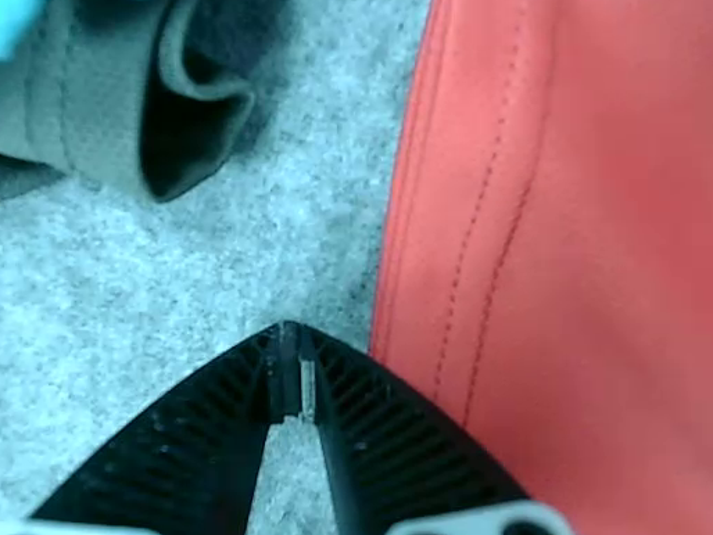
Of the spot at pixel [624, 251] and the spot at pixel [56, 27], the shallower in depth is the spot at pixel [56, 27].
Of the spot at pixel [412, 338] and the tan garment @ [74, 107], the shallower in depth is the tan garment @ [74, 107].
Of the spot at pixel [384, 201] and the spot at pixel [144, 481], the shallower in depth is the spot at pixel [144, 481].
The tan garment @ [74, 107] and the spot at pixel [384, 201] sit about 0.05 m from each other.
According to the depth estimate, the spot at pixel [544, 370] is 0.12 m from the camera.
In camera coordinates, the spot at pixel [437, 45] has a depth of 0.11 m.
